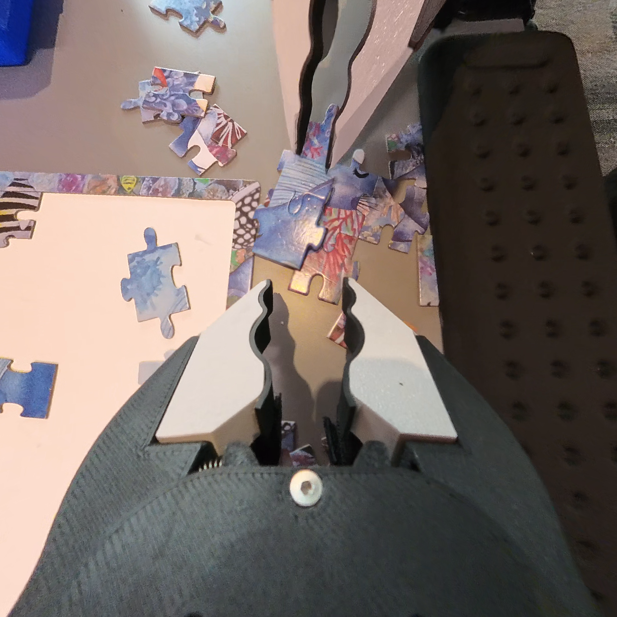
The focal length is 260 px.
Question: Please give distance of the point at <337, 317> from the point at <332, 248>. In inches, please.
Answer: The 3D distance between the point at <337, 317> and the point at <332, 248> comes to 1.8 inches.

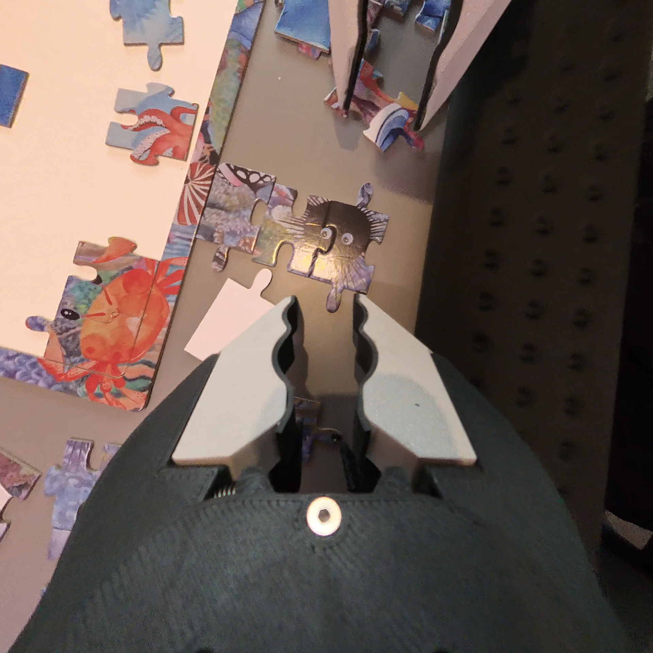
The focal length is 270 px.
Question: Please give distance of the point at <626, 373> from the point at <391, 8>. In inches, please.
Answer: The 3D distance between the point at <626, 373> and the point at <391, 8> comes to 10.0 inches.

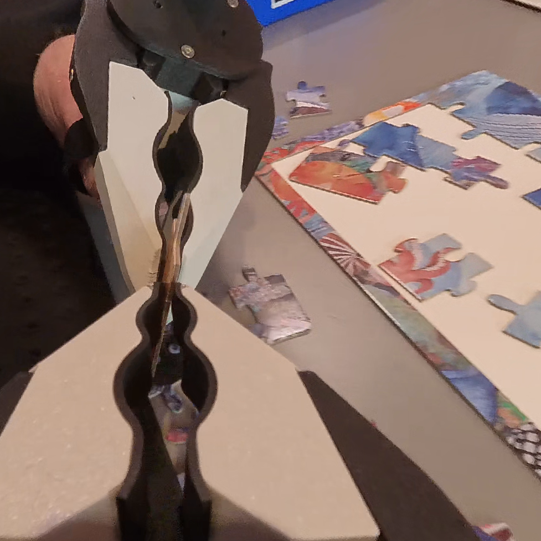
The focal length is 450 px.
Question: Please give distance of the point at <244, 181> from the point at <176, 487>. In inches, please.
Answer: The 3D distance between the point at <244, 181> and the point at <176, 487> comes to 5.3 inches.

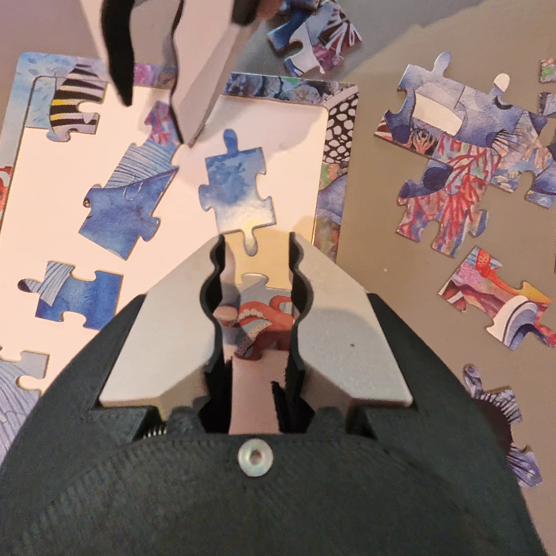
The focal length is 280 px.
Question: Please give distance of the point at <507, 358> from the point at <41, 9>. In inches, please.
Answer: The 3D distance between the point at <507, 358> and the point at <41, 9> comes to 13.8 inches.

